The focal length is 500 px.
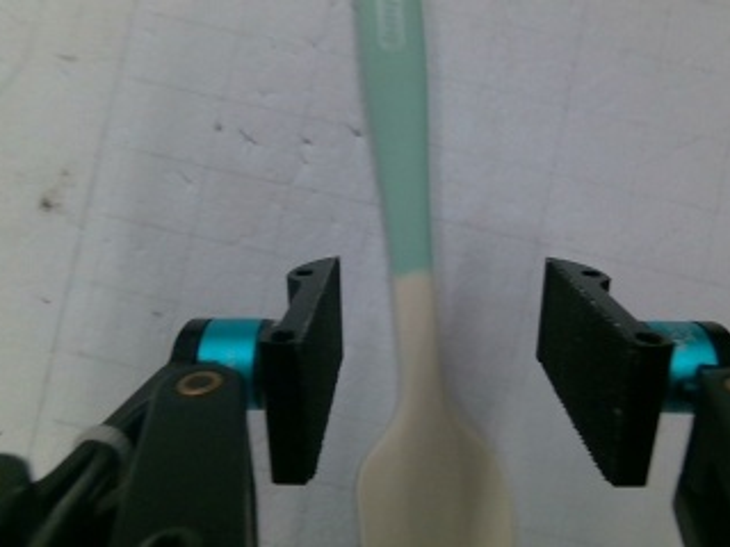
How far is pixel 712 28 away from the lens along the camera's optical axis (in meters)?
0.137

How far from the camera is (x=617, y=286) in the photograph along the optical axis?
0.137 metres

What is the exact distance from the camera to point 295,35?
0.142 meters

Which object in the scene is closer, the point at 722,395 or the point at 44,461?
the point at 722,395

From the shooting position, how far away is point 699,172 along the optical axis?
13.6 cm

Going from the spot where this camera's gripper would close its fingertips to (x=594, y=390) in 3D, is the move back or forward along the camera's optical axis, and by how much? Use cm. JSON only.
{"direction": "back", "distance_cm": 3.4}

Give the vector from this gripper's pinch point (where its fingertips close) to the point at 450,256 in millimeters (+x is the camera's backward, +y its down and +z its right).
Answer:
(-26, -12, 8)

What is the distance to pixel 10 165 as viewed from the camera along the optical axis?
0.146 meters

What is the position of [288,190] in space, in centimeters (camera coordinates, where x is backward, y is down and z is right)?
(-14.2, -2.4, -2.1)

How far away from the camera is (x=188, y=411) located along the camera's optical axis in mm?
65

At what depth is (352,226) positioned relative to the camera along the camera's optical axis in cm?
14.1

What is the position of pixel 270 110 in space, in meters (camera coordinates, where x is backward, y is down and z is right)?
(-0.142, -0.046, -0.027)

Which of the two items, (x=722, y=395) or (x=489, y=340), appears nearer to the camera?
(x=722, y=395)

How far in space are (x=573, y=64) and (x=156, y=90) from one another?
12.0cm

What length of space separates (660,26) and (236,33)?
0.122m

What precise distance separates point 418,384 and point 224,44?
0.365 feet

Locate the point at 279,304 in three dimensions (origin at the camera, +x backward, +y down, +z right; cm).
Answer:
(-14.1, 0.9, -2.4)

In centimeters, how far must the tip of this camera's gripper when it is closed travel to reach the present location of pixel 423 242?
3.1

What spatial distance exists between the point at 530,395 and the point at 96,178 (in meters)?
0.137

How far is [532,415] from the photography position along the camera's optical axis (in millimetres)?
137

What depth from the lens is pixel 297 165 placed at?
14.2 centimetres

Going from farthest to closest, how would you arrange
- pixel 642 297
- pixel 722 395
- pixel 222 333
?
pixel 642 297 > pixel 222 333 > pixel 722 395

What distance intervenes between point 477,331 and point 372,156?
5.8 centimetres

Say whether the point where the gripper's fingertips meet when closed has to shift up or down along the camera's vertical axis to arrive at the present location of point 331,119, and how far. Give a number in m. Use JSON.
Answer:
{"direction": "up", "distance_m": 0.051}

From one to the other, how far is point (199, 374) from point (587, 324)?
6.2cm

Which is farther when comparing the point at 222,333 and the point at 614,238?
the point at 614,238

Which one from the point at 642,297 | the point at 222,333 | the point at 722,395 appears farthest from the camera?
the point at 642,297
